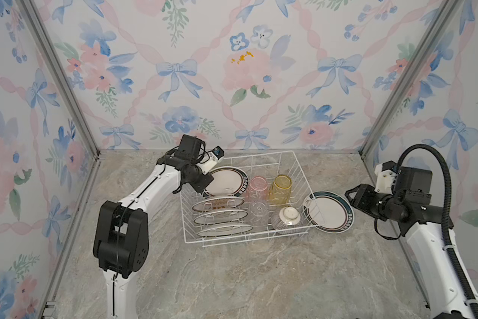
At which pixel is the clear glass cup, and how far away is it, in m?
(197, 260), 0.921 m
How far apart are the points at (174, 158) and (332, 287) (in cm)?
62.5
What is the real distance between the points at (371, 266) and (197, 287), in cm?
56.3
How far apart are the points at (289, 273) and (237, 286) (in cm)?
17.5
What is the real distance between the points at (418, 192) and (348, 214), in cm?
43.9
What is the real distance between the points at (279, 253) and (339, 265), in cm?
19.4
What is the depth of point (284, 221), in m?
0.946
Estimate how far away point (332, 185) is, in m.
1.125
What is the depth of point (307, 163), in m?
1.195
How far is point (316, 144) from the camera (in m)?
1.247
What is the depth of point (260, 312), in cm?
82.4
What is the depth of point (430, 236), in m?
0.506
